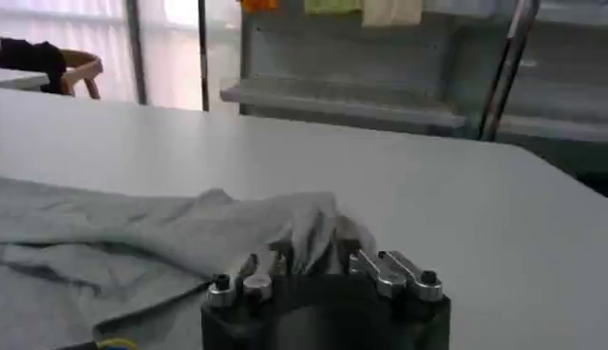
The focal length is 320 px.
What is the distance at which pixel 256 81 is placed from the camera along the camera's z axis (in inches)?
53.34

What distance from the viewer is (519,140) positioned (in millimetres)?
1329

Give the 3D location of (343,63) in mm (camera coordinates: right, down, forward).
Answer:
(163, -537, 1436)

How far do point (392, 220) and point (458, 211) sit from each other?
0.293 feet

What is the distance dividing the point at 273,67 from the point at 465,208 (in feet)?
4.231

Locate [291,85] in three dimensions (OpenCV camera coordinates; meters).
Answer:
(-0.071, -0.412, 1.352)

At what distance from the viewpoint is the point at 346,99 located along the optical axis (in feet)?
3.930

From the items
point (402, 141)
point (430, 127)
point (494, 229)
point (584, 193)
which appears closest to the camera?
point (494, 229)

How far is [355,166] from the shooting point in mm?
453

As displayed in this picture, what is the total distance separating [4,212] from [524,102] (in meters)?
1.702

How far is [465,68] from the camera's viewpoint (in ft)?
4.267

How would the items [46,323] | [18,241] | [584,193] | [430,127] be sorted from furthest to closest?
[430,127]
[584,193]
[18,241]
[46,323]

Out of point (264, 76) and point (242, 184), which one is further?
point (264, 76)

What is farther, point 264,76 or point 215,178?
point 264,76

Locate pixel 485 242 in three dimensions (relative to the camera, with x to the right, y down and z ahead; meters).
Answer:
(0.175, 0.060, 0.307)

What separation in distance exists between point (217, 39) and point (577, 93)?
1576 millimetres

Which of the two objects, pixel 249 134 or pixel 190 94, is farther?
pixel 190 94

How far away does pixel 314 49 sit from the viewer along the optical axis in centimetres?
142.5

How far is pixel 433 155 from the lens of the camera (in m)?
0.532

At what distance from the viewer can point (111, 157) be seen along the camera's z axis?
40.6cm

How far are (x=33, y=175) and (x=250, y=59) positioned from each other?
4.114ft

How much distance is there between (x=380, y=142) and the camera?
0.572 metres

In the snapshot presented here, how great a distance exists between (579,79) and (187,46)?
1887 mm
